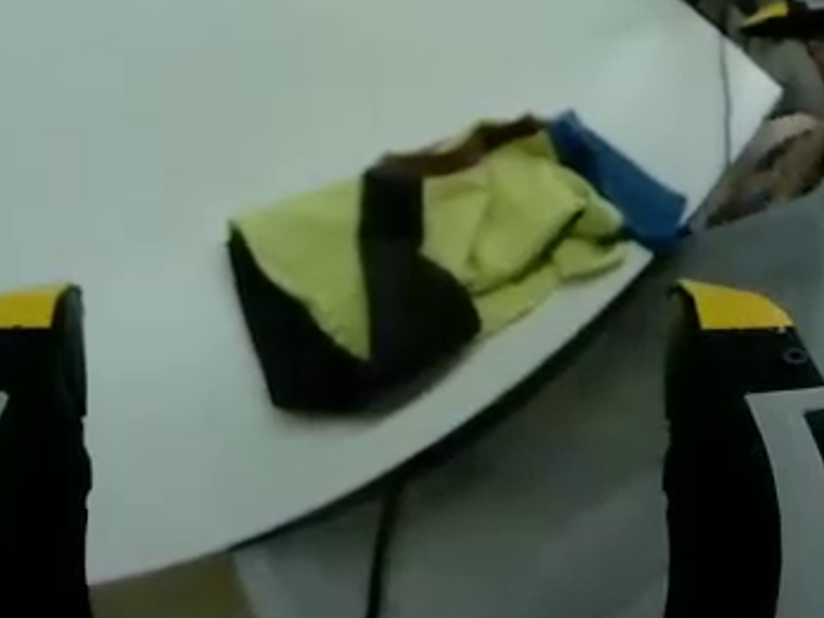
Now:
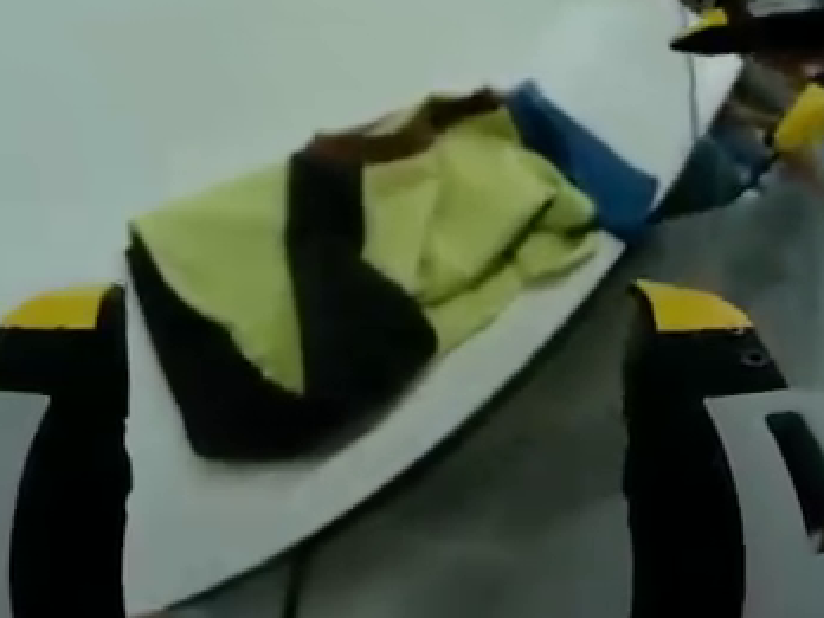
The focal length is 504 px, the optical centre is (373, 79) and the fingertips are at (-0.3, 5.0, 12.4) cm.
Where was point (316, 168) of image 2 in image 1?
[383, 181]
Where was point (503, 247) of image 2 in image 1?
[540, 249]
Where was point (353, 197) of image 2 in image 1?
[415, 204]
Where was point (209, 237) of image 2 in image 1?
[295, 233]
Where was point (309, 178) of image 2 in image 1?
[376, 189]
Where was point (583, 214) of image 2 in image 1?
[612, 224]
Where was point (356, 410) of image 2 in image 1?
[411, 377]
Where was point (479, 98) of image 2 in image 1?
[522, 123]
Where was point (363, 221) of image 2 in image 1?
[422, 223]
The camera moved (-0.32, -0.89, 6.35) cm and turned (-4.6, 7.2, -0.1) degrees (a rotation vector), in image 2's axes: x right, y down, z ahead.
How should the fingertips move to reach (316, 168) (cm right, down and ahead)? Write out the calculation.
Match in image 1: (383, 181)
Lens distortion: small
With the camera's turn undone = (383, 181) rotated by (4.6, -7.2, 0.1) degrees = (320, 140)
Shift in y = 140 - 168 = -28 px
Pixels from centre = 140 - 79 = 61 px
Depth = (focal length × move down - pixels from centre × move ahead) / shift = (504 × (-0.89) - 61 × 6.35) / (-28) = (-448.56 - 387.35) / (-28) = -835.91 / (-28) = 29.9 cm
Right of the camera = (x - centre x) × depth / focal length = (316 - 373) × 29.9 / 504 = -3.4 cm
Down from the camera = (y - centre y) × depth / focal length = (168 - 79) × 29.9 / 504 = 5.3 cm
Offset = (right, down, depth) - fingertips = (-3.4, 5.3, 29.9) - (-0.3, 5.0, 12.4) = (-3.1, 0.3, 17.5) cm
Between the fingers? no
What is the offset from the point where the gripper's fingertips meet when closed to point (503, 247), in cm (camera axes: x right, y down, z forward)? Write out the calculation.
Match in image 1: (540, 249)
Lens distortion: too large to triangulate
Depth ≈ 28.5 cm
Right of the camera ≈ 7.9 cm
Down from the camera ≈ 10.2 cm
Offset = (right, down, depth) - fingertips = (7.9, 10.2, 28.5) - (-0.3, 5.0, 12.4) = (8.2, 5.2, 16.1) cm
Between the fingers? no
